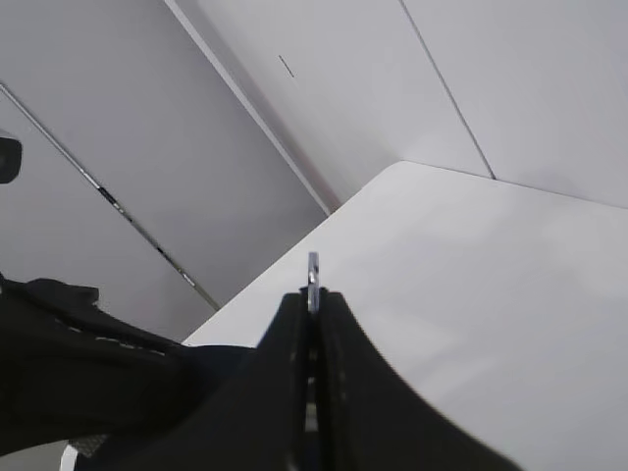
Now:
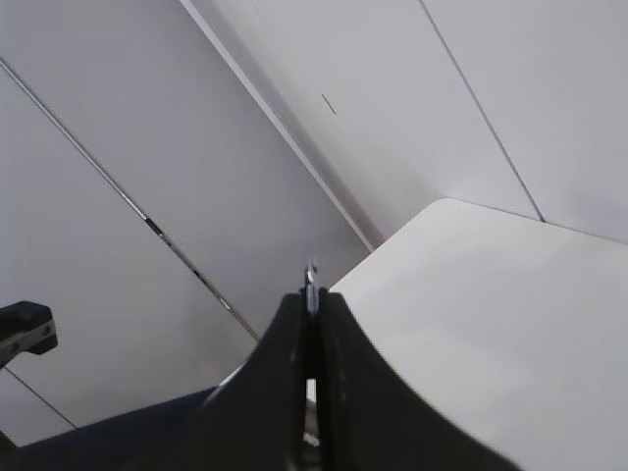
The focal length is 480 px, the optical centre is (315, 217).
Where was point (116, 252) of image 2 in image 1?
[69, 224]
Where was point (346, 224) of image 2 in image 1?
[310, 195]
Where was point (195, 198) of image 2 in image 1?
[152, 168]
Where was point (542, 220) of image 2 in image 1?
[493, 178]
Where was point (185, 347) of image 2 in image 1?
[146, 321]
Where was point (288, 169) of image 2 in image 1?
[250, 139]
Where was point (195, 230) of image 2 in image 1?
[153, 201]
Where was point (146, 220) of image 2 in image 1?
[99, 189]
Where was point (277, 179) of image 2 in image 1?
[238, 149]
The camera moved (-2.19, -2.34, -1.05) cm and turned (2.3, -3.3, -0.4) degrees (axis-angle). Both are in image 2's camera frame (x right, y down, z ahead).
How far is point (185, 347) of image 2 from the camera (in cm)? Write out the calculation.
Match in image 1: (146, 321)
Lens distortion: small
Without the rotation = (146, 321) rotated by (-2.3, 3.3, 0.4) degrees = (174, 338)
Shift in x = 174 − 185 = -11 px
Pixels from centre = 174 − 315 = -141 px
Depth = (focal length × move right − pixels from centre × move ahead) / shift = (480 × (-2.19) − (-141) × (-1.05)) / (-11) = (-1051.2 − 148.05) / (-11) = -1199.25 / (-11) = 109.0 cm
